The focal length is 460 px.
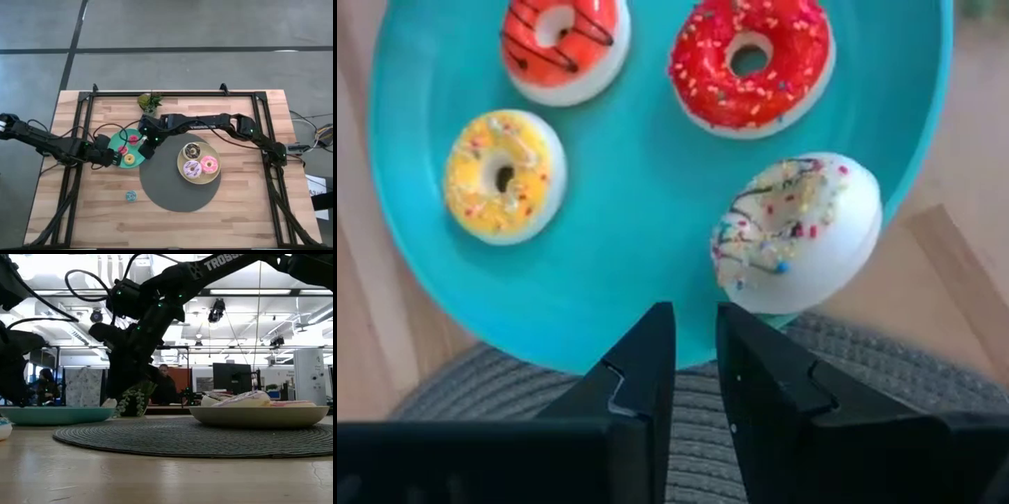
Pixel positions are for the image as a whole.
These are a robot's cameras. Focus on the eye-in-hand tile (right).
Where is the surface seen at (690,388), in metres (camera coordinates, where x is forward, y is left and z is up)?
(0.155, -0.006, -0.046)

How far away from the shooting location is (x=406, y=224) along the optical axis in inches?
6.84

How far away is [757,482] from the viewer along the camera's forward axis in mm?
84

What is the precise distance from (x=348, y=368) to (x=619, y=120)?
167 millimetres

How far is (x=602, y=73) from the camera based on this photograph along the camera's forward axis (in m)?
0.159

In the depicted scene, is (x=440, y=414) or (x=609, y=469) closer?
(x=609, y=469)

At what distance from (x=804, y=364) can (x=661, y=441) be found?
0.026 meters

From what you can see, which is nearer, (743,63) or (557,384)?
(743,63)

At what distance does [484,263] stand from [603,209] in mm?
52

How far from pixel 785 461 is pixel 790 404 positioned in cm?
1.1

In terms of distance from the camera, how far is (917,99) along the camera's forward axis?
0.130m

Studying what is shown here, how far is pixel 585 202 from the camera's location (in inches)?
6.60

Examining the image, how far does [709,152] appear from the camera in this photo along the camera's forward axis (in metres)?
0.156

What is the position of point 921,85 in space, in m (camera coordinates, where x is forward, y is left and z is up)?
(0.131, -0.071, 0.047)

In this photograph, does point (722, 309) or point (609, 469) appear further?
point (722, 309)

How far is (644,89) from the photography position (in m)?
0.165

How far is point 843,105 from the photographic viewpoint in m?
0.146

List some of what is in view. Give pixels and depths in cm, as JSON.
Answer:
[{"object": "teal plate", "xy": [424, 266], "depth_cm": 16.7}]
